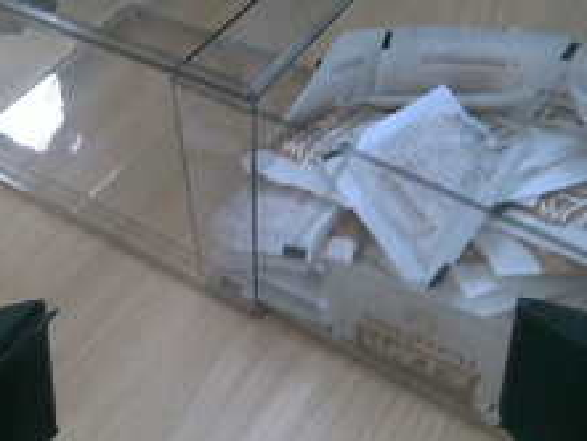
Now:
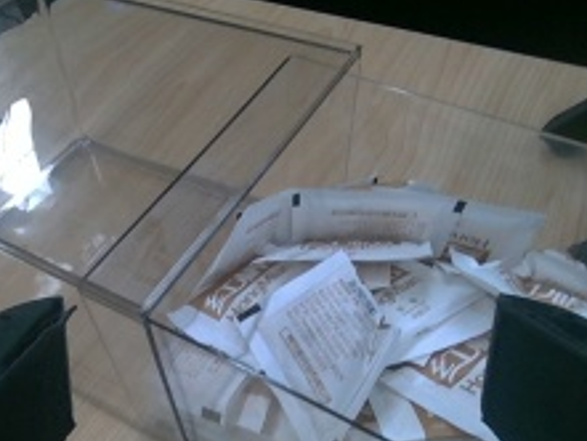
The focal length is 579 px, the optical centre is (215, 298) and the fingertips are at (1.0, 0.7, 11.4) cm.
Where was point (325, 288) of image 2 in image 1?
[425, 121]
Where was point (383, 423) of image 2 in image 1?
[493, 257]
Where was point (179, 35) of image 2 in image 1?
out of view
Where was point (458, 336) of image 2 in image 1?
[568, 180]
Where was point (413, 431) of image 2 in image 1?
[527, 264]
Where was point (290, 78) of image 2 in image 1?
out of view
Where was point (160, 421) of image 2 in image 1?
[226, 274]
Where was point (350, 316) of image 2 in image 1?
[456, 147]
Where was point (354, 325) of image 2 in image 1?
[461, 155]
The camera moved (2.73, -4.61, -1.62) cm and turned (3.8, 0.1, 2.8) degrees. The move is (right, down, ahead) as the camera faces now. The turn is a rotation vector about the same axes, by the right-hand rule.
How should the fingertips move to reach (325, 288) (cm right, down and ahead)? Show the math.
Same point in image 1: (425, 121)
Lens distortion: small
With the camera's turn undone = (425, 121) rotated by (-3.8, -0.1, -2.8) degrees = (412, 153)
Shift in y = 153 - 288 = -135 px
Pixels from centre = 153 - 298 = -145 px
Depth = (focal length * move down - pixels from centre * move ahead) / shift = (579 * (-4.61) - (-145) * (-1.62)) / (-135) = (-2669.19 - 234.9) / (-135) = -2904.09 / (-135) = 21.5 cm
Right of the camera = (x - centre x) * depth / focal length = (325 - 215) * 21.5 / 579 = 4.1 cm
Down from the camera = (y - centre y) * depth / focal length = (288 - 298) * 21.5 / 579 = -0.4 cm
Offset = (right, down, depth) - fingertips = (4.1, -0.4, 21.5) - (1.0, 0.7, 11.4) = (3.1, -1.1, 10.1) cm
Between the fingers? no
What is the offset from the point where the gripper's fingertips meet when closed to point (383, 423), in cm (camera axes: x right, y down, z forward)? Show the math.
Same point in image 1: (493, 257)
Lens distortion: small
With the camera's turn undone = (493, 257) rotated by (-3.8, -0.1, -2.8) degrees = (489, 282)
Shift in y = 282 - 423 = -141 px
Pixels from centre = 282 - 298 = -16 px
Depth = (focal length * move down - pixels from centre * move ahead) / shift = (579 * (-4.61) - (-16) * (-1.62)) / (-141) = (-2669.19 - 25.92) / (-141) = -2695.11 / (-141) = 19.1 cm
Right of the camera = (x - centre x) * depth / focal length = (383 - 215) * 19.1 / 579 = 5.5 cm
Down from the camera = (y - centre y) * depth / focal length = (423 - 298) * 19.1 / 579 = 4.1 cm
Offset = (right, down, depth) - fingertips = (5.5, 4.1, 19.1) - (1.0, 0.7, 11.4) = (4.5, 3.4, 7.7) cm
Between the fingers? no
